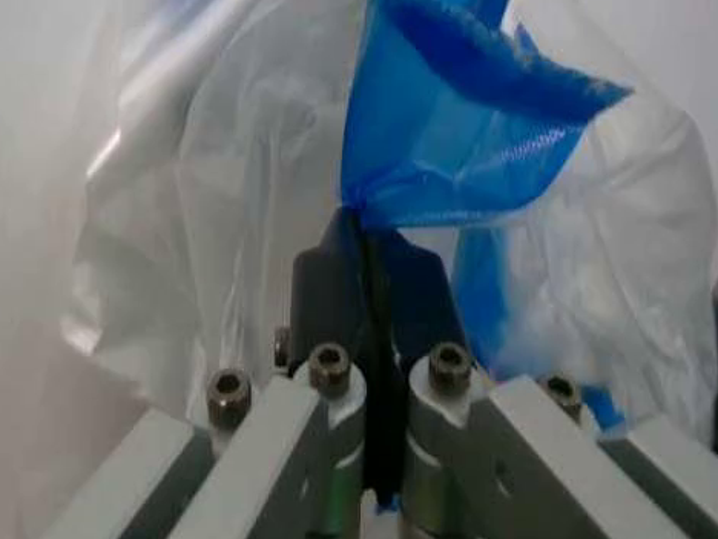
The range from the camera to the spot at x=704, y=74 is 432 millimetres.
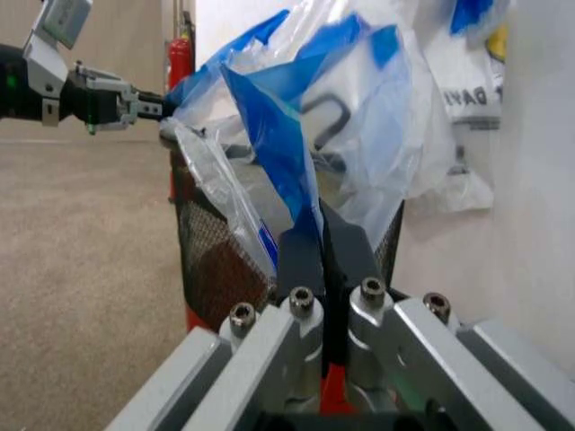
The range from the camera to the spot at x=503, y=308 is 423 millimetres.
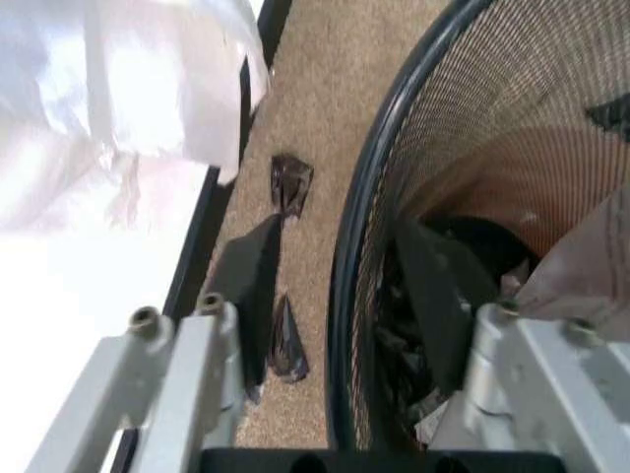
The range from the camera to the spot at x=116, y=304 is 256 millimetres.
